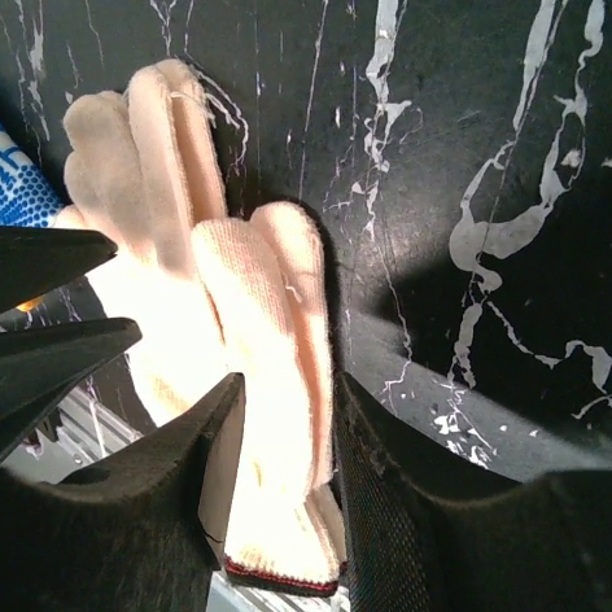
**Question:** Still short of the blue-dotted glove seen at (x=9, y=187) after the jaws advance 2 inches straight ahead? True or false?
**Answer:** true

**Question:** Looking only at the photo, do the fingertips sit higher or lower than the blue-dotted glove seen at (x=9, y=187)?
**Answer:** lower

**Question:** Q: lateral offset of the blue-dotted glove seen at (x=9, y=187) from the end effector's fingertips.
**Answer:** left by 5.5 inches

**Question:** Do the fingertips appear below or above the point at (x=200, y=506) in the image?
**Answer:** above

